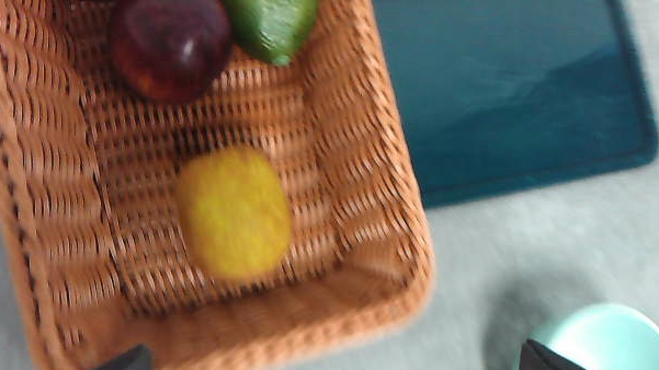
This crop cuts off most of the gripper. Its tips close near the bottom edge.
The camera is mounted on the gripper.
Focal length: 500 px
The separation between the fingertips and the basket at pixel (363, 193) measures 0.174 m.
